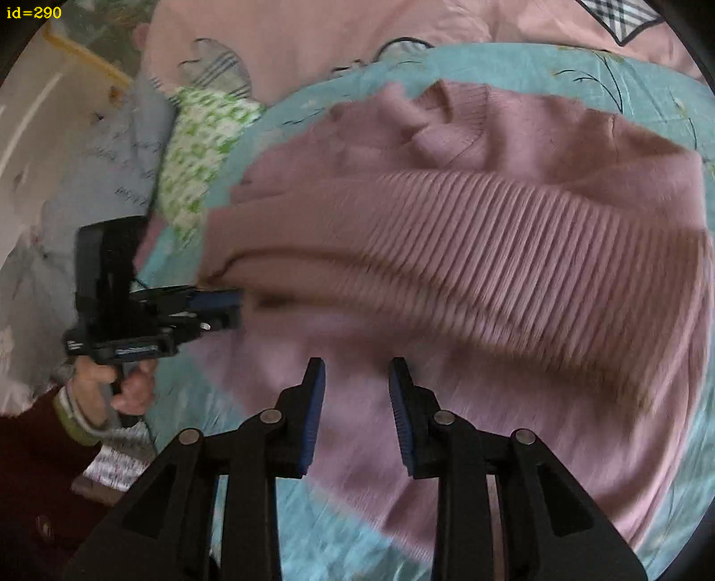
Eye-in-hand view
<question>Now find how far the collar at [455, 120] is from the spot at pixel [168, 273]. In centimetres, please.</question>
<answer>Approximately 60.6 cm.</answer>
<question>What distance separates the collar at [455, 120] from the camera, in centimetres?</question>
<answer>Approximately 14.7 cm.</answer>
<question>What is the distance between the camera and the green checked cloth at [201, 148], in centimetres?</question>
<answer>Approximately 42.1 cm.</answer>
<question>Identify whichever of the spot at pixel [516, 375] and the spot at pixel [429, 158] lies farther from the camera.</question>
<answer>The spot at pixel [429, 158].</answer>
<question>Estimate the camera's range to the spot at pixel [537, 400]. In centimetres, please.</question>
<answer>Approximately 8.8 cm.</answer>
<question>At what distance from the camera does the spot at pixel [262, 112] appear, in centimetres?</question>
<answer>Approximately 40.1 cm.</answer>
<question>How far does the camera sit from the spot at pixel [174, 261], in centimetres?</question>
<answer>Approximately 51.3 cm.</answer>
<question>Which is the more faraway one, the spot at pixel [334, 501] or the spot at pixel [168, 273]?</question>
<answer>The spot at pixel [168, 273].</answer>
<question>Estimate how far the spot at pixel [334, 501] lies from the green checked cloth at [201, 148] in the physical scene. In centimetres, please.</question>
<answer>Approximately 58.6 cm.</answer>
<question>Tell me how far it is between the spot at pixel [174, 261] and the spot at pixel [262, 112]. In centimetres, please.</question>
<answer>Approximately 36.6 cm.</answer>
